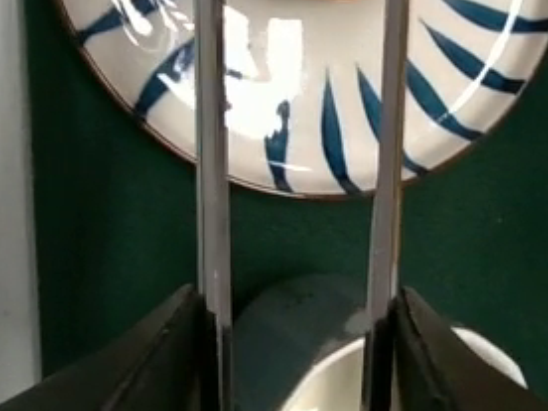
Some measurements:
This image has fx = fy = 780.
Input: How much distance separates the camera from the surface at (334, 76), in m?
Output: around 0.297 meters
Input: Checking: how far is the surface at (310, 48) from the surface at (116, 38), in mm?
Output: around 72 millimeters
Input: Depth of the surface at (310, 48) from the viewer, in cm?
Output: around 29.5 centimeters
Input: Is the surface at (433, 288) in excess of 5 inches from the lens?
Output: yes
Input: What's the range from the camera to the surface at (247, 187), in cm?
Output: around 28.8 centimeters
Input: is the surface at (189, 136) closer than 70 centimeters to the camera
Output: yes
